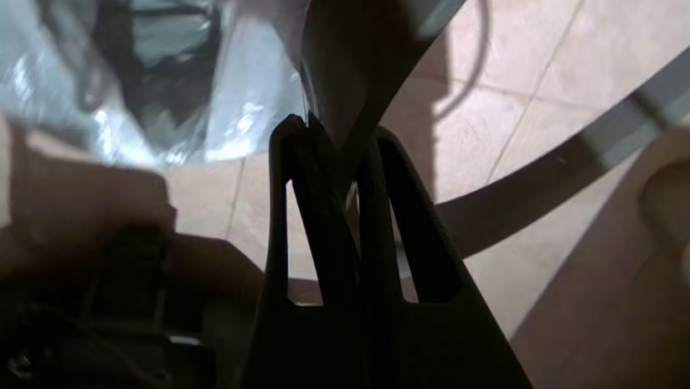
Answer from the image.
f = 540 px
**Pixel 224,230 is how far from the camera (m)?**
About 0.694 m.

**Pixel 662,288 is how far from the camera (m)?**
About 0.874 m.

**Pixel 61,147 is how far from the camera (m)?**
About 0.588 m.

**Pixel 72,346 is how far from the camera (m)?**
About 0.514 m.

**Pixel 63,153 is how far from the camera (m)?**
About 0.593 m.

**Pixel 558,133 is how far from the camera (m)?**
About 0.663 m.

